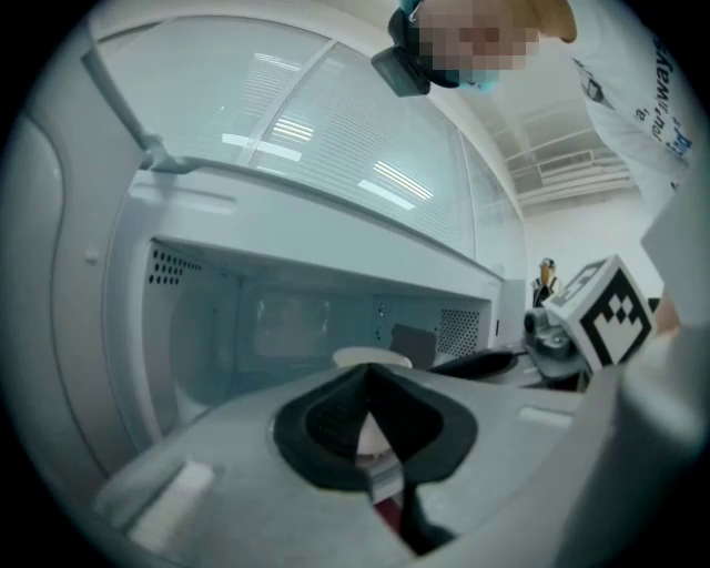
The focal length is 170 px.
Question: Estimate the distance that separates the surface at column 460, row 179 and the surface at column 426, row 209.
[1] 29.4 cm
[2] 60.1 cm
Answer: 2

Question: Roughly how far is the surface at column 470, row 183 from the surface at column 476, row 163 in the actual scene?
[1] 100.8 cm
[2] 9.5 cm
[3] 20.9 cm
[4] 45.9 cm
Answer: 4

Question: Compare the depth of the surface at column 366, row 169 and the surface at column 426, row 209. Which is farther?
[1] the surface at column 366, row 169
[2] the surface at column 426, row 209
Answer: 2

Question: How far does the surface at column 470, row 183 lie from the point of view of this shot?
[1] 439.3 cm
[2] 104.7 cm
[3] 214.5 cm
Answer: 2

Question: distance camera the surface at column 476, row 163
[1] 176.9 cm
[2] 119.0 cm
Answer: 2

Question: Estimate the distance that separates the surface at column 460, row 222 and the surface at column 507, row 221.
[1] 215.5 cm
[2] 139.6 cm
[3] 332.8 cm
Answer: 2

